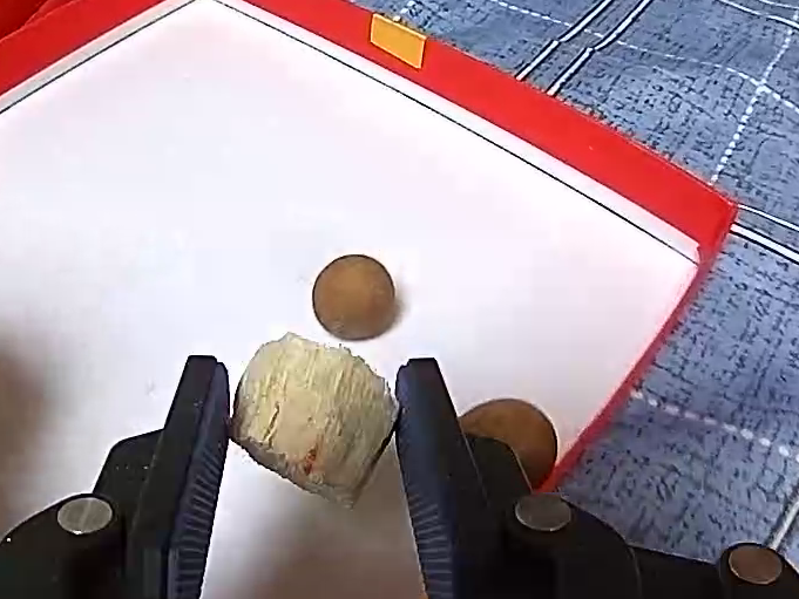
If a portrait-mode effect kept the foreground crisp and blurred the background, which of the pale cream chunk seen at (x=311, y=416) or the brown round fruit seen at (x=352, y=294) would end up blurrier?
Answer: the brown round fruit
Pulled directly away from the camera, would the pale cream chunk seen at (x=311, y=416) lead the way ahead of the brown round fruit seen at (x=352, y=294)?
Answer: no
